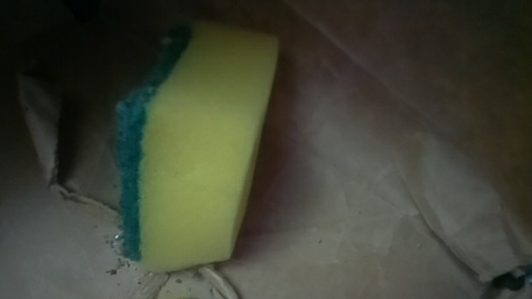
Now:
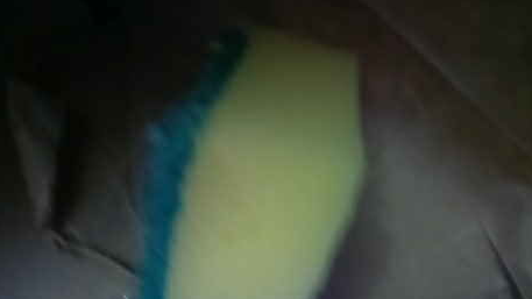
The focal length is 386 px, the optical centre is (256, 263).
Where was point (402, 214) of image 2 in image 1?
[330, 161]
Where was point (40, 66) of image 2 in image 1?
[37, 59]
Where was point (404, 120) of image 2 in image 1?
[326, 85]
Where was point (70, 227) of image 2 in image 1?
[71, 182]
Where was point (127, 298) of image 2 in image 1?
[116, 235]
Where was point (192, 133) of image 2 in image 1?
[147, 105]
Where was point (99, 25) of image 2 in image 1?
[82, 22]
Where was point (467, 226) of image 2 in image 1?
[383, 168]
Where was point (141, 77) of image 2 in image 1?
[117, 63]
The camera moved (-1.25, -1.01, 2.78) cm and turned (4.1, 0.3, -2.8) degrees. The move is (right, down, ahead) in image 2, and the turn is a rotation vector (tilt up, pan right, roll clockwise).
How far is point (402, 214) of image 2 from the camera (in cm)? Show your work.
Same point in image 1: (330, 161)
Lens distortion: small
With the camera's turn undone = (330, 161) rotated by (-4.1, -0.3, 2.8) degrees = (331, 194)
Disparity in x = 331 - 402 = -71 px
Pixels from centre = 331 - 256 = 75 px
Depth = (focal length * move right - pixels from centre * move ahead) / disparity = (386 * (-1.25) - 75 * 2.78) / (-71) = (-482.5 - 208.5) / (-71) = -691 / (-71) = 9.7 cm
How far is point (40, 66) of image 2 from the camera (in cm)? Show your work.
Same point in image 1: (37, 59)
Lens distortion: too large to triangulate
Depth ~ 9.0 cm
